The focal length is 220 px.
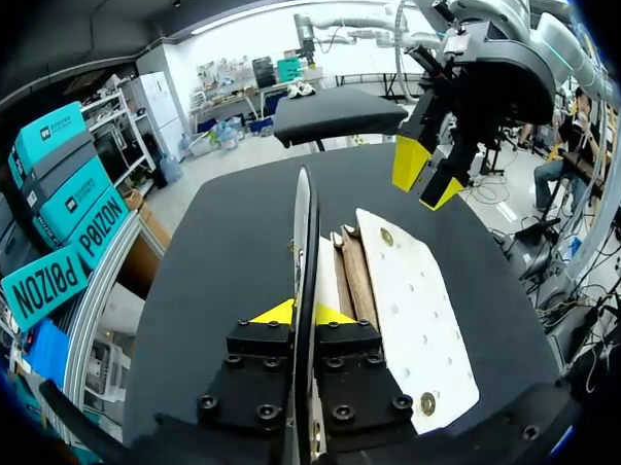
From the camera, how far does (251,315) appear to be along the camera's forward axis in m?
0.310

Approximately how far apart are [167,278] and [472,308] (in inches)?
22.37

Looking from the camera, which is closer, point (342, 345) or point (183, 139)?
point (342, 345)

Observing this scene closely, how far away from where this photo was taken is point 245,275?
37.0cm

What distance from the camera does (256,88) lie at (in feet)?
11.415

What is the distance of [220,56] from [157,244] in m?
4.385

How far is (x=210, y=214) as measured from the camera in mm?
537

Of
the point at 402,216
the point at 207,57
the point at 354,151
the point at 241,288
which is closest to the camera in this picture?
the point at 241,288

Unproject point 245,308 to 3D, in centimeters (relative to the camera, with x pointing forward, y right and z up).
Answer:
(32.1, -10.2, -12.1)

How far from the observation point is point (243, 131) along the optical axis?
143.10 inches

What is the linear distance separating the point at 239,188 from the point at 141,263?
2.358 ft

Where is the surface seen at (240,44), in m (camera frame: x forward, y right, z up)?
(2.953, -1.358, 3.726)

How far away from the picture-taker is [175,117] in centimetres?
320.6

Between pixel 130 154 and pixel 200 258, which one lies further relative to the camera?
pixel 130 154

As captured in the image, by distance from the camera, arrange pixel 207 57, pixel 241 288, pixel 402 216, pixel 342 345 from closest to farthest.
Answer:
pixel 342 345
pixel 241 288
pixel 402 216
pixel 207 57

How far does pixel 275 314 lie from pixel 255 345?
0.026 metres

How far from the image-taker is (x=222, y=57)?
10.090ft

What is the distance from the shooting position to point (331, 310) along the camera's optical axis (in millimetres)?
107

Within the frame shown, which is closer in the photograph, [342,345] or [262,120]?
[342,345]

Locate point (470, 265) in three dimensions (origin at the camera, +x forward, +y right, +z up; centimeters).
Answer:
(29.1, 26.8, -5.8)

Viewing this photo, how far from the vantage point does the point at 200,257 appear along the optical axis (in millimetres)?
423

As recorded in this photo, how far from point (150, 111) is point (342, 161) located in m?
3.790

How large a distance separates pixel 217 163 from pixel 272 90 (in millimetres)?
1860
